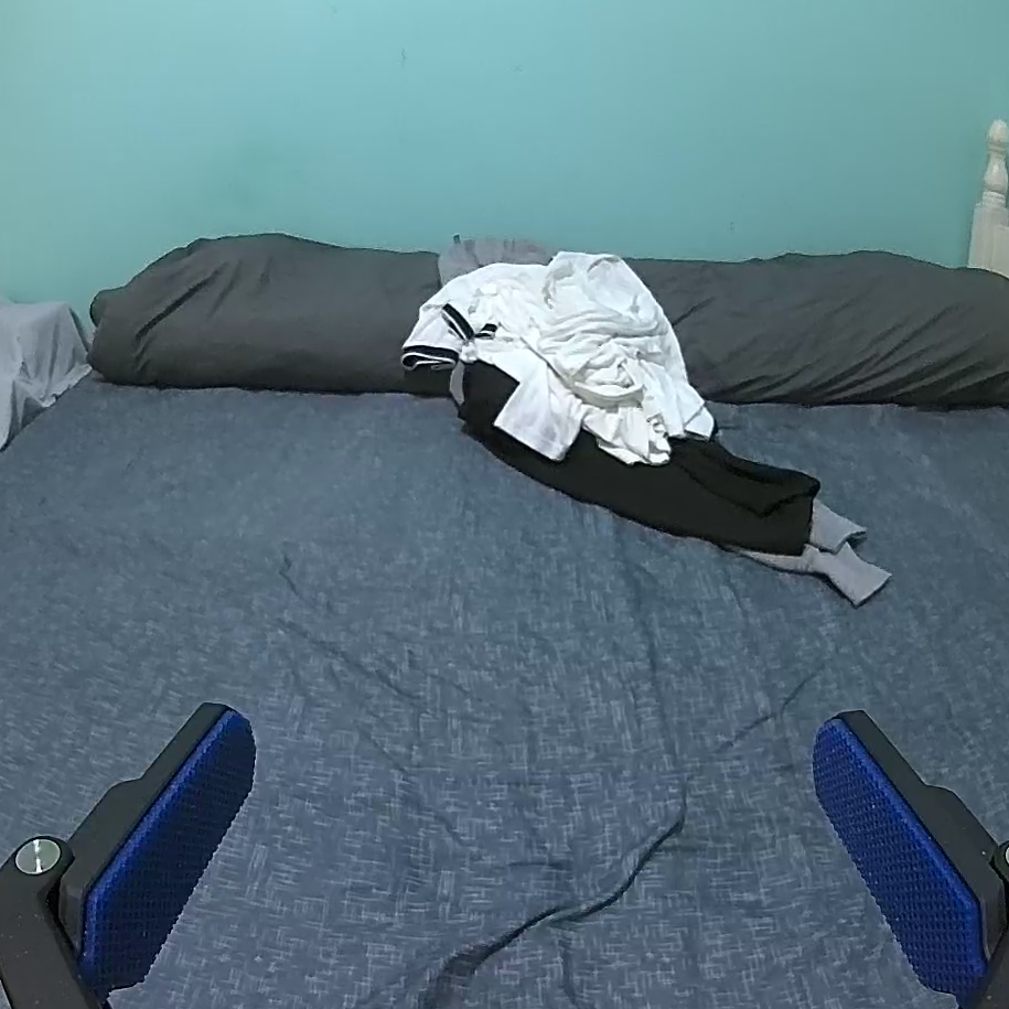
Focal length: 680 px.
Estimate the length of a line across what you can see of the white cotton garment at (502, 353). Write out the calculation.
Physical size ≈ 41.3 cm
Edges: (404, 349), (682, 361)
Size in the image = √((682 − 404)² + (361 − 349)²) = 278 px
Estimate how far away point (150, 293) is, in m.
0.985
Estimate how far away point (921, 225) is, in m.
1.169
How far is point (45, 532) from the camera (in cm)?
68.7
